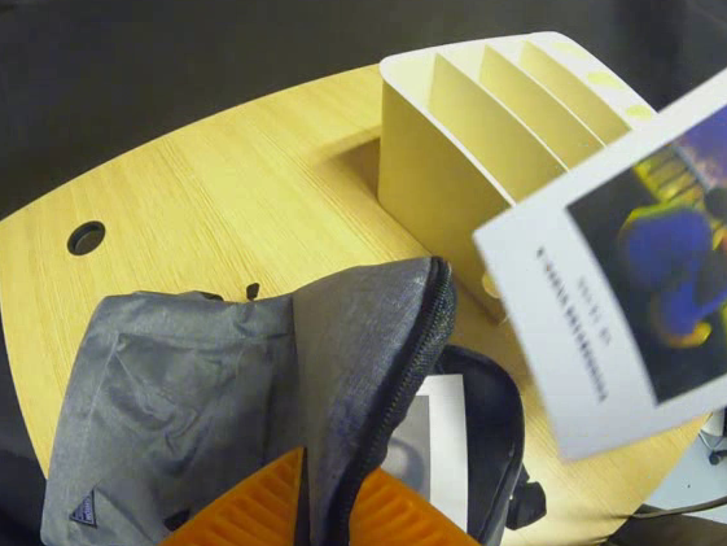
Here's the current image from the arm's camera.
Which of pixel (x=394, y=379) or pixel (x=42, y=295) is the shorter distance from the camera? pixel (x=394, y=379)
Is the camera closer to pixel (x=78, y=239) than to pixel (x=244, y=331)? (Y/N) N
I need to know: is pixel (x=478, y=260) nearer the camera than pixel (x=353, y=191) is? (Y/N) Y
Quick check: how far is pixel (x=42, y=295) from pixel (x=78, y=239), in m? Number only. 0.09
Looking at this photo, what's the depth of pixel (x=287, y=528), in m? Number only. 0.08
